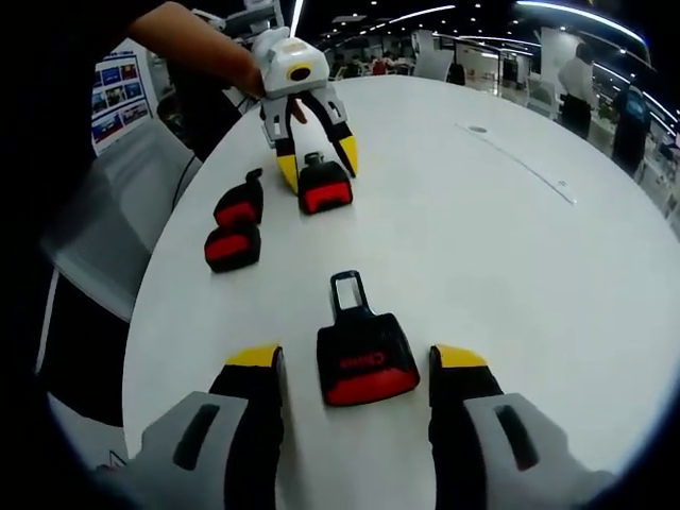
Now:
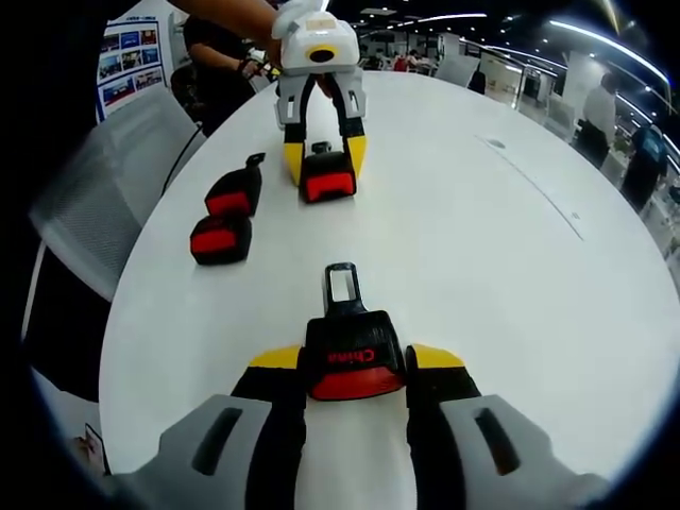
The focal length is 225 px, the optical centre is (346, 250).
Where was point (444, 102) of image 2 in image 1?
[426, 98]
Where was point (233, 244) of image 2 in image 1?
[245, 247]
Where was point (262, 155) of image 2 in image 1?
[260, 170]
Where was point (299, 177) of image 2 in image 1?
[297, 188]
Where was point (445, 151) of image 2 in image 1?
[431, 143]
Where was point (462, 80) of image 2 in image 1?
[440, 74]
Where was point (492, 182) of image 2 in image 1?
[479, 165]
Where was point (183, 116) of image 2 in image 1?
[177, 143]
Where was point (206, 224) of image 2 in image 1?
[218, 233]
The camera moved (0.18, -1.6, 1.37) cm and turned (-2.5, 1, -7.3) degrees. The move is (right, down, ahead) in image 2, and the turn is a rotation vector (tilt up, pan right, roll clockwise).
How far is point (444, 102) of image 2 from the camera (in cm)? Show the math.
Same point in image 1: (426, 98)
Lens distortion: too large to triangulate
Depth: about 57.0 cm
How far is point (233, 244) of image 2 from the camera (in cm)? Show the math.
Same point in image 1: (245, 247)
Lens distortion: too large to triangulate
Depth: about 16.4 cm
